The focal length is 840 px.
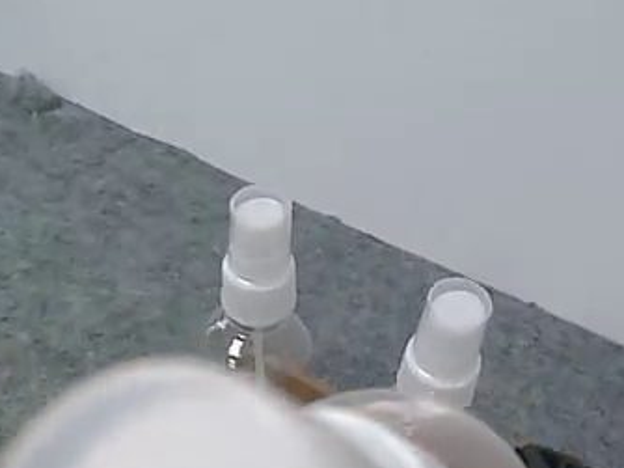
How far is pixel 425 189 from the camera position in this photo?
46.5cm

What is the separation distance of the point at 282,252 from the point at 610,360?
25.5cm

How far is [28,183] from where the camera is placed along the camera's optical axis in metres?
0.496

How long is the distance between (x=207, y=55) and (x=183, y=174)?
0.073m

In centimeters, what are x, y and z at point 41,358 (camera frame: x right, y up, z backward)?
(-11.9, -5.6, -39.1)

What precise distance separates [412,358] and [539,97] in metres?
0.215

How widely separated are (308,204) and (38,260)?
0.504ft

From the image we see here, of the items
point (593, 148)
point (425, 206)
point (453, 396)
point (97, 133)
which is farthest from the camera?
point (97, 133)

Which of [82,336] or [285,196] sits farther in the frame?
[285,196]

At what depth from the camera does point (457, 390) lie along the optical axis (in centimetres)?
23.2

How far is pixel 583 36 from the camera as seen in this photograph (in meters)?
0.380

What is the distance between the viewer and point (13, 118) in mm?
546

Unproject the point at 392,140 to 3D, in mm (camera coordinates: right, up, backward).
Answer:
(44, 51, -460)

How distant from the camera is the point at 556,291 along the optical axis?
0.454 m

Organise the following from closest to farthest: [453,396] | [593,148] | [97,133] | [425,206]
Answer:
[453,396] → [593,148] → [425,206] → [97,133]

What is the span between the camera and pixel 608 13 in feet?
1.214

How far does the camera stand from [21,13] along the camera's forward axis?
55.3 cm

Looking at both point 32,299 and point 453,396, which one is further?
point 32,299

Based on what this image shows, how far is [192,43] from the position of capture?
0.498 meters

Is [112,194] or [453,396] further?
[112,194]

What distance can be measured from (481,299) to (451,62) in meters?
0.221

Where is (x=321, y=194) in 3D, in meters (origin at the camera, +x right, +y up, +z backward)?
(0.006, 0.023, -0.505)

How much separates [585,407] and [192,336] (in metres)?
0.197
